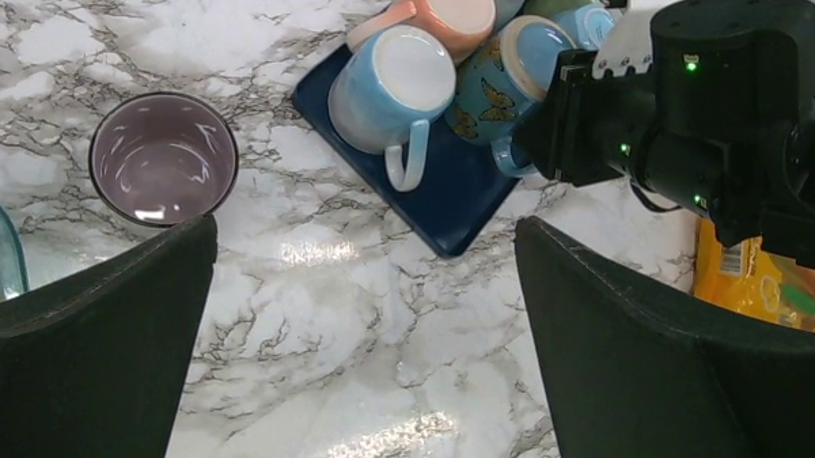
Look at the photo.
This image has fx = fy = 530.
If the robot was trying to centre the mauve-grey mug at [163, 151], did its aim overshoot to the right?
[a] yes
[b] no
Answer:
a
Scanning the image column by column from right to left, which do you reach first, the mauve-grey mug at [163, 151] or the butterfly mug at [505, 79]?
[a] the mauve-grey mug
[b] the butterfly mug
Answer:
b
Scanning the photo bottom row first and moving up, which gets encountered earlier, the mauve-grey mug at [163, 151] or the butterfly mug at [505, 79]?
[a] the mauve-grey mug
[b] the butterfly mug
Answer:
a
